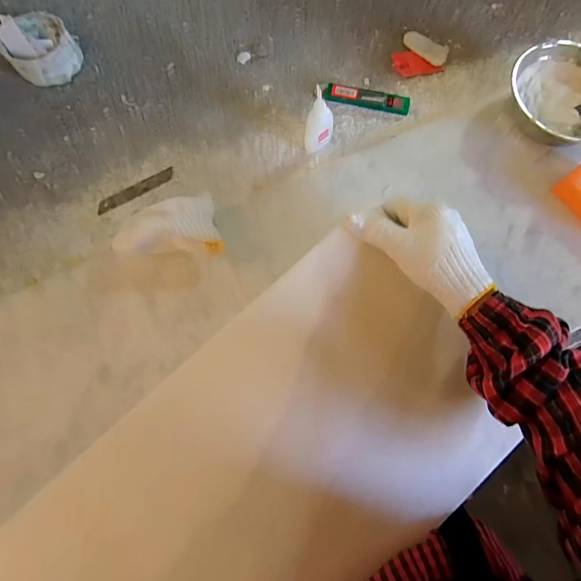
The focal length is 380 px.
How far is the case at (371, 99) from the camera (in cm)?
51.8
